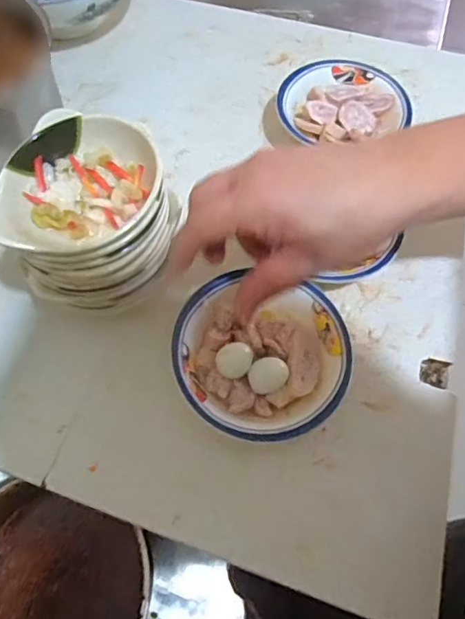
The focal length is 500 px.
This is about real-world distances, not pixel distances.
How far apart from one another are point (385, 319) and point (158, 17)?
45.6 cm

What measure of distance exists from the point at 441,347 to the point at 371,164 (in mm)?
197

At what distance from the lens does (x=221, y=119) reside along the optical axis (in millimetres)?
515

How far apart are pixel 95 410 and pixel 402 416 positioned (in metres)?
0.229

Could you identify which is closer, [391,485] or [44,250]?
[44,250]

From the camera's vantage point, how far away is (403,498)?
371mm

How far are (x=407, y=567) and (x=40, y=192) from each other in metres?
0.345

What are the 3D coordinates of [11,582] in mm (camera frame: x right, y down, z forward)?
(-205, 249, 495)

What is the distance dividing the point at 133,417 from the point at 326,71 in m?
0.386

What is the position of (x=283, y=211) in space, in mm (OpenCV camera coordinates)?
(27, -54, 272)

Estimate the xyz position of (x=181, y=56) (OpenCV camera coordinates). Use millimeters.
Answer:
(-59, -295, 553)

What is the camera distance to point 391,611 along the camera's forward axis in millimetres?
348

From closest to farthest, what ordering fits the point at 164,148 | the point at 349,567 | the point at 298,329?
the point at 349,567, the point at 298,329, the point at 164,148

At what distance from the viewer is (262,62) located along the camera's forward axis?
1.816 feet

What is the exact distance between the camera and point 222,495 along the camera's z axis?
37.2 cm

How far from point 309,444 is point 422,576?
0.102 m

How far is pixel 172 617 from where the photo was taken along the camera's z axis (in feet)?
1.771

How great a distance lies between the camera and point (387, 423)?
0.389 m

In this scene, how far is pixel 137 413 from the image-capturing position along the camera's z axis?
39.3cm

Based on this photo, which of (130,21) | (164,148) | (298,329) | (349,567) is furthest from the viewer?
(130,21)

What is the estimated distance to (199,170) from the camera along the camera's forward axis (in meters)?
0.491

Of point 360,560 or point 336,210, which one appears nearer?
point 336,210
